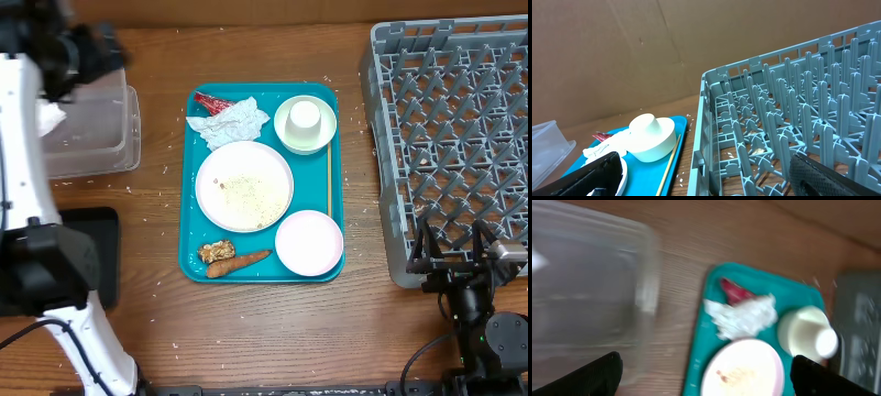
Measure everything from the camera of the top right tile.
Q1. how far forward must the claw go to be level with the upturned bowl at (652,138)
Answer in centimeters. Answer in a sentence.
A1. The gripper's remaining advance to be level with the upturned bowl at (652,138) is 23 cm.

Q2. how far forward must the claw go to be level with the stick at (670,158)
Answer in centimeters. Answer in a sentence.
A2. The gripper's remaining advance to be level with the stick at (670,158) is 21 cm.

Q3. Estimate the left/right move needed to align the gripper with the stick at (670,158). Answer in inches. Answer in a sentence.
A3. In the left-right direction, the stick at (670,158) is displaced from the claw by 3 in left.

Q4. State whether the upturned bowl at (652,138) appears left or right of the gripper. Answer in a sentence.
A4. Compared with the jaws, the upturned bowl at (652,138) is off to the left.

